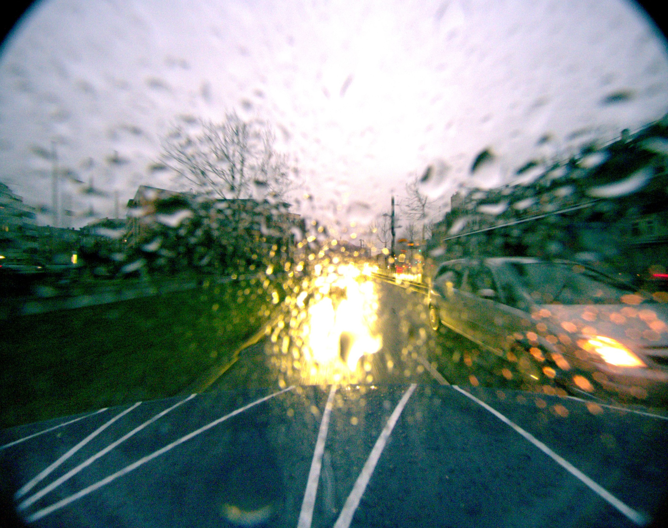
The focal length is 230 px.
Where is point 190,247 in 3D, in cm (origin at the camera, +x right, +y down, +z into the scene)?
(-1752, -232, 2832)

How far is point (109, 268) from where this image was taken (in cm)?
1759

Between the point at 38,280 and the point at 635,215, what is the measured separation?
1978 cm

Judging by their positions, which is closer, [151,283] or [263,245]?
[151,283]

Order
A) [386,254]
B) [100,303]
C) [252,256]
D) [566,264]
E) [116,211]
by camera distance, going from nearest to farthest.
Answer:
[566,264] < [100,303] < [116,211] < [386,254] < [252,256]

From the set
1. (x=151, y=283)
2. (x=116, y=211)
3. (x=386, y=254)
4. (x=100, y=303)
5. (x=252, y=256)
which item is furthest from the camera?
(x=252, y=256)

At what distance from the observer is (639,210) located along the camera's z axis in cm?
511

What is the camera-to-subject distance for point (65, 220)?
29.3ft

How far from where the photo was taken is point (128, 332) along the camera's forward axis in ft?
17.2

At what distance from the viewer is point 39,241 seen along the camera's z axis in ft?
47.0

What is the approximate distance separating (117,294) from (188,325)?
8092mm

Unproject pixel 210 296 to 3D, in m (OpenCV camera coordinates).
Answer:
(-5.80, 1.37, 10.92)

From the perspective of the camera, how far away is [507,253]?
7566 mm

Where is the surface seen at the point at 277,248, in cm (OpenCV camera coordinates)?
(-1292, -405, 5262)

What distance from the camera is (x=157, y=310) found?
7428 millimetres

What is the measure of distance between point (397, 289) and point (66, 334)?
1346 centimetres

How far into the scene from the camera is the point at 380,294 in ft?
42.1

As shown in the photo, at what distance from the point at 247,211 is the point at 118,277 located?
508 inches

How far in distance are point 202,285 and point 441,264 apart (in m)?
14.7

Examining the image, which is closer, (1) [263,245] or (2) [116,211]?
(2) [116,211]

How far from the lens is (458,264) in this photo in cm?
1139

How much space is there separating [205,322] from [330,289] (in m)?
6.62
